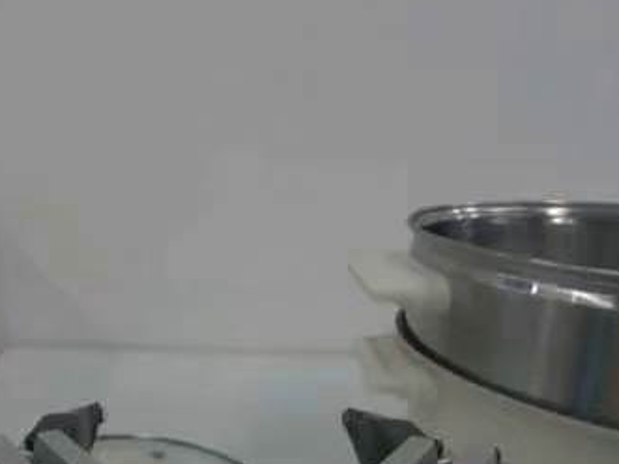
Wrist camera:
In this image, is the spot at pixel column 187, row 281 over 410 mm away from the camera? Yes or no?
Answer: yes
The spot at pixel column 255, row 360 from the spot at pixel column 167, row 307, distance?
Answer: about 127 mm
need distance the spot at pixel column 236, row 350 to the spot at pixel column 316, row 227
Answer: about 182 mm
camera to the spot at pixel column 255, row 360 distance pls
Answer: about 731 mm
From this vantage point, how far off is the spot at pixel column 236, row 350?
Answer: about 759 mm
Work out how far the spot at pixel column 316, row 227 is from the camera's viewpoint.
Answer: about 756 mm
